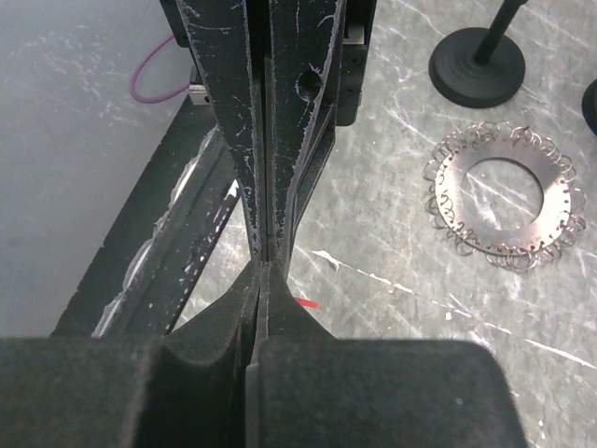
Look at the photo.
> Can you tell me whether the spot at pixel (100, 256) or the spot at pixel (44, 30) is closer to the camera?
The spot at pixel (100, 256).
> Give me the range from the camera to the spot at pixel (284, 63). Roughly is fine.
12 cm.
> Let me know the depth of the spot at pixel (21, 125). Roughly is fine.
50 cm.
> How far is the spot at pixel (173, 67) from me, looking through this camera? Roughly is fine.
52 cm.
> Now find how far the spot at pixel (173, 67) is from the spot at pixel (44, 30). Roughly is fine.
21 cm.
> If I'm looking through this camera, how far away is the spot at pixel (105, 56)? Roughly is fine.
53 cm.
